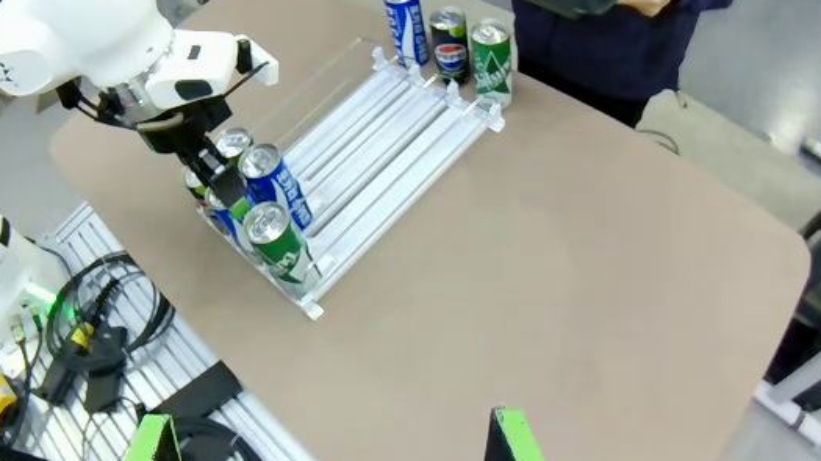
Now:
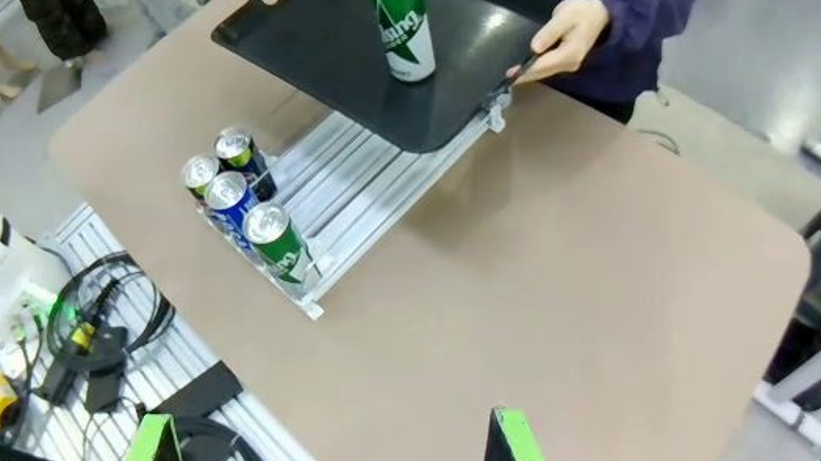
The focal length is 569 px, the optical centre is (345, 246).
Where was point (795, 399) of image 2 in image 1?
[795, 399]
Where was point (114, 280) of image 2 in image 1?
[114, 280]
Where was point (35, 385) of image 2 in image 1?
[34, 385]
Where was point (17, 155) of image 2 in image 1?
[17, 155]
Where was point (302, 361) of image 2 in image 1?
[302, 361]
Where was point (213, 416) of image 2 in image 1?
[213, 416]
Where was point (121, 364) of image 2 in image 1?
[120, 364]
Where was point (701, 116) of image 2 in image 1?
[701, 116]
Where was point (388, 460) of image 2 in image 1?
[388, 460]
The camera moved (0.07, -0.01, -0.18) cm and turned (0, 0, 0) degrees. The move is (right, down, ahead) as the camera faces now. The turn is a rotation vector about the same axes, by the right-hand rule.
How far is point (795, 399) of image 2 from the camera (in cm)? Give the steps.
Match in image 1: (795, 399)
Lens distortion: too large to triangulate
Depth ≈ 117.5 cm
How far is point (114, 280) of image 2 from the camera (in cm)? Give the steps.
Match in image 1: (114, 280)
Lens distortion: too large to triangulate
Depth ≈ 97.1 cm
